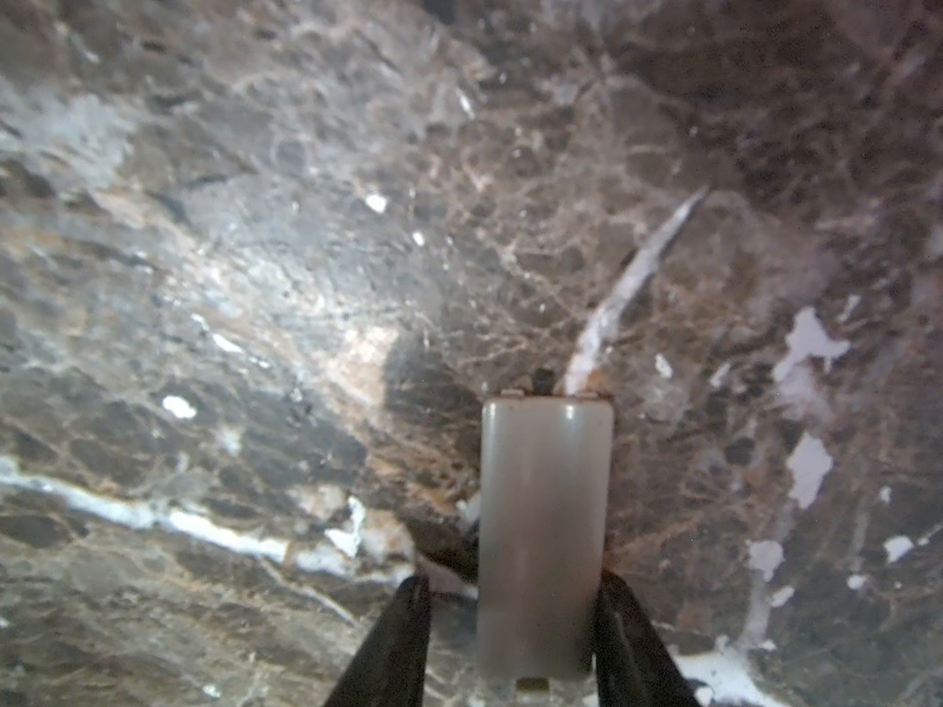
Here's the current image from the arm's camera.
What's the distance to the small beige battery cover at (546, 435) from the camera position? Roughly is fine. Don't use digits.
Three inches.
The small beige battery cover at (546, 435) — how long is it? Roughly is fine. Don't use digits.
Two inches.
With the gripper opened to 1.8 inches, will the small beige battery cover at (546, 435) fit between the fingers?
Yep.
